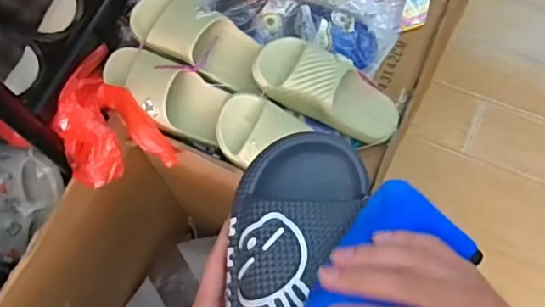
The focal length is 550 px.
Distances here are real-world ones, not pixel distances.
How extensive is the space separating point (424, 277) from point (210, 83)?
1.715 ft

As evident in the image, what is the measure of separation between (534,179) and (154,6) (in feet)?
4.195

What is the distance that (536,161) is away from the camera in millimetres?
1687

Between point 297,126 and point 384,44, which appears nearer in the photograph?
point 297,126

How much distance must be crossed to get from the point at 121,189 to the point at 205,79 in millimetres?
487

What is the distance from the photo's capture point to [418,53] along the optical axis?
0.904 metres

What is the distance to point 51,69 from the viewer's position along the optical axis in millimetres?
747

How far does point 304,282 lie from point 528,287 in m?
1.501

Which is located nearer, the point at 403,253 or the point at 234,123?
the point at 403,253

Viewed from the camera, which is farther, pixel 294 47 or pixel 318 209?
pixel 294 47

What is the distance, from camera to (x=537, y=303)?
163.1 centimetres

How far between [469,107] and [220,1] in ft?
3.603

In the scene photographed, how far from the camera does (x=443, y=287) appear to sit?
35.6cm

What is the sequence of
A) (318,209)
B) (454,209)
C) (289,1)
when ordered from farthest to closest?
(454,209) → (289,1) → (318,209)

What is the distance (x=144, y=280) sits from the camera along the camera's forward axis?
4.155 ft

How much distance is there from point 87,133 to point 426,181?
123.3cm

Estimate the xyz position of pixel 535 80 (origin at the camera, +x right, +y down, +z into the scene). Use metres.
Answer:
(0.908, -0.254, 1.900)

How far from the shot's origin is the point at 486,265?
5.521ft

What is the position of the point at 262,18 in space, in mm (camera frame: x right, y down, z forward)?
(-15, -214, 869)

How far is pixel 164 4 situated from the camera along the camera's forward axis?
81.0cm

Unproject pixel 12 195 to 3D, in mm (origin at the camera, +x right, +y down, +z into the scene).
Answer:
(-421, 68, 890)

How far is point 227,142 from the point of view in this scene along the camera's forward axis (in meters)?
0.776

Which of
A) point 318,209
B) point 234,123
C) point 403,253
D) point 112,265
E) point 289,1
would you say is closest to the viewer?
point 403,253
